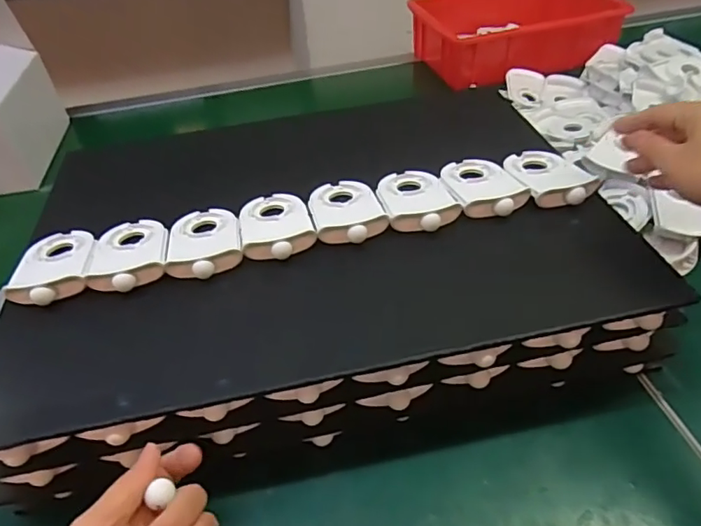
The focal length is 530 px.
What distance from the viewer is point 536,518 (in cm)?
34.1

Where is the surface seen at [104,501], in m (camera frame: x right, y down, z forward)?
(-0.132, 0.128, 0.284)

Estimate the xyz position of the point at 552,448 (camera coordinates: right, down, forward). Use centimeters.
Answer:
(14.0, 12.9, 36.8)

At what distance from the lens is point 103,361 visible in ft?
1.181

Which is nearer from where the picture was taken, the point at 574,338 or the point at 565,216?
the point at 574,338

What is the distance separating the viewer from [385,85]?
1.331 metres

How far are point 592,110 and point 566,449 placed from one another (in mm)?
517

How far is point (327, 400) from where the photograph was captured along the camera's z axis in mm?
349

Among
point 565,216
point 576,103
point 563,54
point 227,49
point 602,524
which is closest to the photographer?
point 602,524

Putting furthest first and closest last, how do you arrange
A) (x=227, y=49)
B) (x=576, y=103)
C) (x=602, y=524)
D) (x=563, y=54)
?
1. (x=227, y=49)
2. (x=563, y=54)
3. (x=576, y=103)
4. (x=602, y=524)

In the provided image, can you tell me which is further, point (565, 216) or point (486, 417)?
point (565, 216)

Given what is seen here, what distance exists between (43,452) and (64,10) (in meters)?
1.293

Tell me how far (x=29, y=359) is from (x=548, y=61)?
0.806 metres

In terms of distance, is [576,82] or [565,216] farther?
[576,82]

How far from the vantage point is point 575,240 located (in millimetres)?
420

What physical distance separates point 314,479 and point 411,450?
7.2 cm

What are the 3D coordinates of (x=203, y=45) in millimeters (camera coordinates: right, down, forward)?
(-448, -662, 1614)

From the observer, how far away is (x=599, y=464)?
1.185ft

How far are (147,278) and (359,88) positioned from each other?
1.060m

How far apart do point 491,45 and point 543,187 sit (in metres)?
0.457

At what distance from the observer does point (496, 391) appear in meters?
0.387

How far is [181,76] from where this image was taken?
1.604m

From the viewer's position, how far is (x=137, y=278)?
0.407 metres
